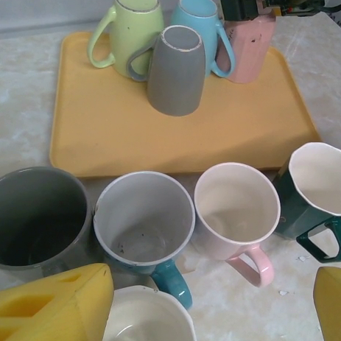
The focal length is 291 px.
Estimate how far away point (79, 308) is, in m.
0.072
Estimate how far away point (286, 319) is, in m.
0.316
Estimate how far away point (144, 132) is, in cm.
40.0
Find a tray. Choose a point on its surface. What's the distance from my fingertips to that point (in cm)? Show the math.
Where the fingertips would meet: pixel (214, 279), depth ≈ 9.4 cm
Tray: pixel (99, 135), depth ≈ 38.2 cm
Ahead = object depth − fingertip depth = 38.2 − 9.4 = 28.8 cm
Right of the fingertips ≈ -15.0 cm
Down from the fingertips ≈ -8.6 cm
Distance = √(ahead² + right² + down²) = √(28.8² + (-15.0)² + (-8.6)²) = 33.6 cm
